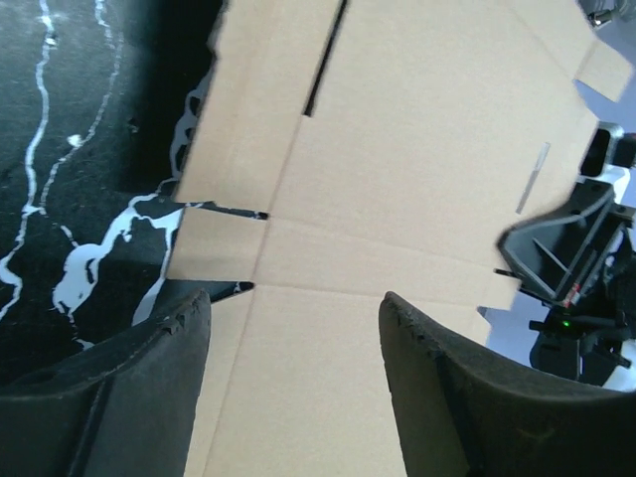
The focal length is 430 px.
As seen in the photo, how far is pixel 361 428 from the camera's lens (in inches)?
10.46

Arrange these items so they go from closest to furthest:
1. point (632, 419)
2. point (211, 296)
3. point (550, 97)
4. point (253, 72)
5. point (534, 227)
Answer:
point (632, 419) < point (253, 72) < point (211, 296) < point (550, 97) < point (534, 227)

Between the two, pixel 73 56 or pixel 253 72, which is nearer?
pixel 73 56

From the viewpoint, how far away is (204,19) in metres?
0.123

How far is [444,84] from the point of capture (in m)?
0.211

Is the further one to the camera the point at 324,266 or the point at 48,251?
the point at 324,266

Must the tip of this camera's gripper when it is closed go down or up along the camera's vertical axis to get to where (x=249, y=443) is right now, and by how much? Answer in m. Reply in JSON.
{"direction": "down", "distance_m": 0.080}

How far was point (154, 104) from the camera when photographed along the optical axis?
11.9cm

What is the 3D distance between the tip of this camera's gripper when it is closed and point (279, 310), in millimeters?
43

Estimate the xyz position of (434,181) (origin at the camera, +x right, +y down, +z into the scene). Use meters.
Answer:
(0.062, -0.030, 0.232)

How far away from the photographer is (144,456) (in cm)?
8.4

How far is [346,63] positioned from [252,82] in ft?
0.147

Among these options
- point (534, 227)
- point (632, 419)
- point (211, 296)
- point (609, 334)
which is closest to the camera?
point (632, 419)

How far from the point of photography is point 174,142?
128mm

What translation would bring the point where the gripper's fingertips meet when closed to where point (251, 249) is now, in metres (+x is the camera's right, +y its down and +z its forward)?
(-0.017, -0.015, 0.019)

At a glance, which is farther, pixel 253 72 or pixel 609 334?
pixel 609 334

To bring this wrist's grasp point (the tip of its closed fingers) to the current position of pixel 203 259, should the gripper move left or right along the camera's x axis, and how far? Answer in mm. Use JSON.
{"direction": "left", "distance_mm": 32}

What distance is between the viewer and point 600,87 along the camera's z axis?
0.979 feet

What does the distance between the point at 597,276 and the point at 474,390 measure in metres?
0.391

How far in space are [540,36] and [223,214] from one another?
0.210m

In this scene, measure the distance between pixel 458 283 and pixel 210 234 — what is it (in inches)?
7.30

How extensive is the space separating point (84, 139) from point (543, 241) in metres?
0.309

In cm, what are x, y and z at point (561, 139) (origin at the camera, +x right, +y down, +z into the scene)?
(16.9, -6.8, 30.3)

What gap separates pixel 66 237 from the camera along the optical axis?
110 millimetres

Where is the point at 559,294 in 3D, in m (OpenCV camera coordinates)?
(0.183, 0.043, 0.332)

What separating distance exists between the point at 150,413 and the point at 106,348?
0.054ft

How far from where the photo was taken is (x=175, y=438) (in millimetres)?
105
